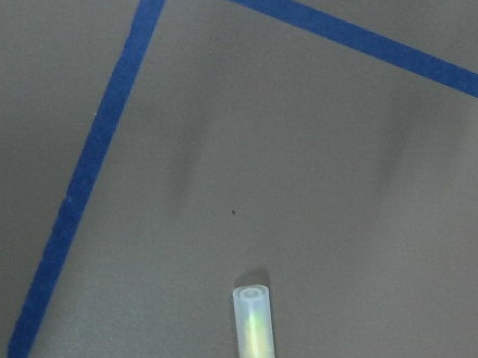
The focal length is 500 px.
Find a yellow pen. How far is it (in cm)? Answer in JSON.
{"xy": [252, 299], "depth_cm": 22.8}
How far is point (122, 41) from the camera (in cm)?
22.5
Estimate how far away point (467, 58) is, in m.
0.238
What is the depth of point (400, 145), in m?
0.237
